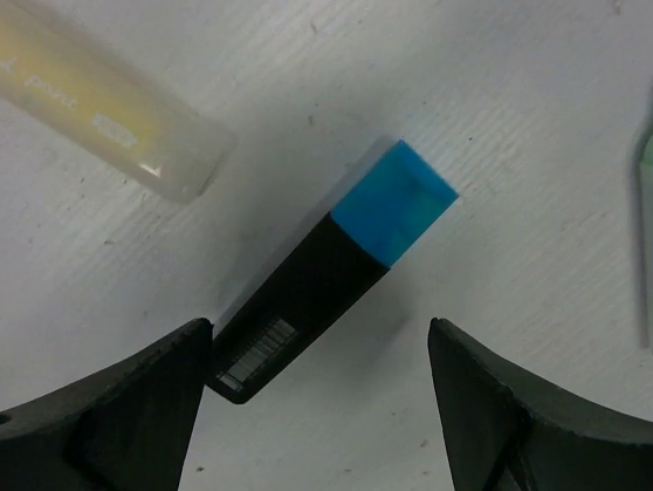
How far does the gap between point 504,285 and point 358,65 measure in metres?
0.092

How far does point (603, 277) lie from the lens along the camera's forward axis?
16.4 centimetres

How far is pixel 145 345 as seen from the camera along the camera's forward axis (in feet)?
0.542

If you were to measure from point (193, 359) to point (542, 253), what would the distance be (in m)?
0.123

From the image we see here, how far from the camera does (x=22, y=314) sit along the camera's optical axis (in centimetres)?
16.0

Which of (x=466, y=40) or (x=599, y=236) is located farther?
(x=599, y=236)

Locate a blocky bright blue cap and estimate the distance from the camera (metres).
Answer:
(392, 202), 0.137 metres

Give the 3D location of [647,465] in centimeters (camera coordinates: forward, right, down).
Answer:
(4.5, 3.3, 2.3)

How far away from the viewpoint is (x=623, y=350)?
0.574 feet

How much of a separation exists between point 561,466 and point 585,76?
128 millimetres

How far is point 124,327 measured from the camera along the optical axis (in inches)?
6.41

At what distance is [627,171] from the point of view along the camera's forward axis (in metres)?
0.152

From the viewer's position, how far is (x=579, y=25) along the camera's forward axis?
13.7 cm

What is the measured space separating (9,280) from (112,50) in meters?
0.083

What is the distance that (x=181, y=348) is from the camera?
121 millimetres

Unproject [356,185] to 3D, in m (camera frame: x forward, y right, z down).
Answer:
(0.141, 0.009, -0.018)

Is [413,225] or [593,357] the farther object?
[593,357]

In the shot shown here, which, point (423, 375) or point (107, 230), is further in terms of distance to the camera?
point (423, 375)

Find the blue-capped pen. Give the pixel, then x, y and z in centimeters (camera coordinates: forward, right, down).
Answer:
(302, 307), at (14.8, -0.8, 2.0)
